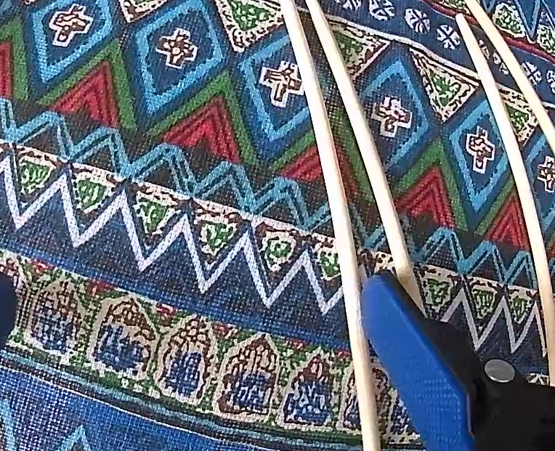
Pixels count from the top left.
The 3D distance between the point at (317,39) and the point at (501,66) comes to 81 mm.
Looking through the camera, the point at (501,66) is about 157 mm away.
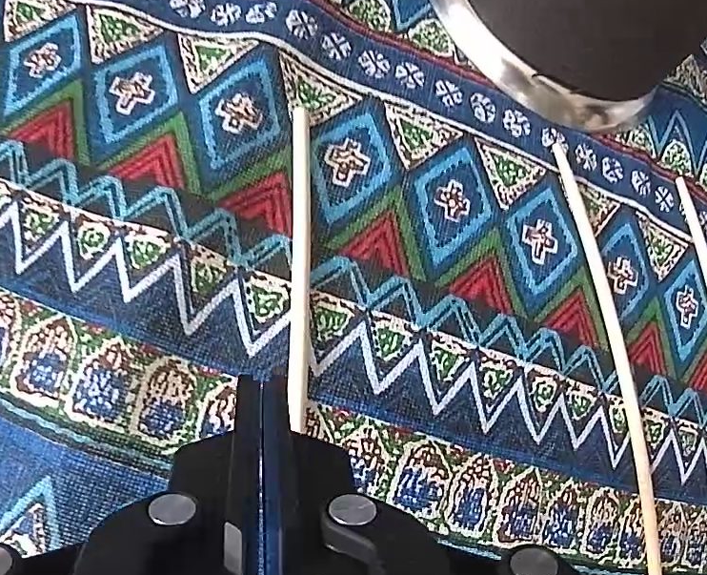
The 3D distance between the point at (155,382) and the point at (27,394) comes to 36 mm.
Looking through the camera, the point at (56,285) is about 149 mm away.
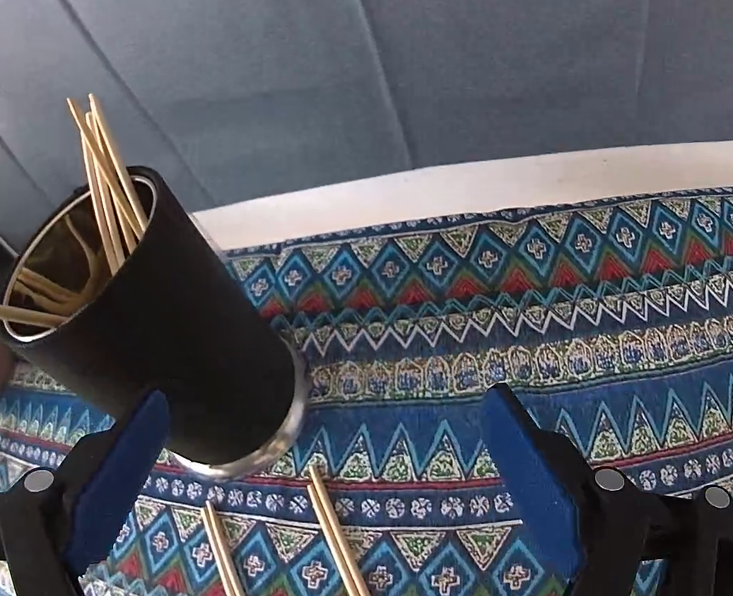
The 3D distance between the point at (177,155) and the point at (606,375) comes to 382 mm.
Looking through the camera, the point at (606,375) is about 234 mm away.
